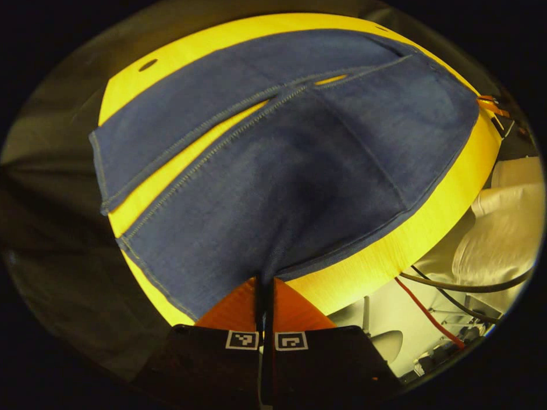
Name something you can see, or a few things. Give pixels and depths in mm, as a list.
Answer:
- jeans [274,170]: 171 mm

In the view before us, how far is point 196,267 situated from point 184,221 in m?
0.054

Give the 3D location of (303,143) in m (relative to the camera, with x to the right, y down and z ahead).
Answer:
(0.029, -0.068, 0.171)

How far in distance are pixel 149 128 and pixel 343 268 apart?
0.294m

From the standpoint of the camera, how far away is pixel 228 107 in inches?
7.08

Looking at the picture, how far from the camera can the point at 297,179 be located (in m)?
0.168

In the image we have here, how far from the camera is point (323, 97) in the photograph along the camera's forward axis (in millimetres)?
169

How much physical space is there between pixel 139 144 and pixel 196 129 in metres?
0.086

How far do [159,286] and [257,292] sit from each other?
138 mm

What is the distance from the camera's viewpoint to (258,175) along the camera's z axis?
0.171 meters

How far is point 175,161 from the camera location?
0.184m

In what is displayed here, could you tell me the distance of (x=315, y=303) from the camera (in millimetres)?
161

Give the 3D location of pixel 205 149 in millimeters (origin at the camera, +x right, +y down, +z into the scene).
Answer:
(-71, -67, 179)

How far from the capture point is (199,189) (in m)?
0.174

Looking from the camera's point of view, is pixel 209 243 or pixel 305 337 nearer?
pixel 305 337

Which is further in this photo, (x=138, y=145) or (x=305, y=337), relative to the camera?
(x=138, y=145)

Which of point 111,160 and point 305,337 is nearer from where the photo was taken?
point 305,337

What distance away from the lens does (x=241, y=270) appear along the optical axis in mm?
163
